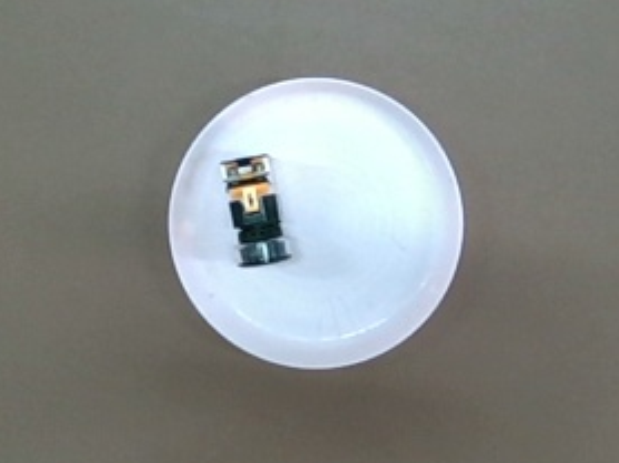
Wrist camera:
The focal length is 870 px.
**Question:** From this photo, how wide is the white plate? I need it in cm. Number only.
**Answer:** 18.5

**Question:** How far back from the lens is the white plate? I need it in cm. Number only.
**Answer:** 54.5

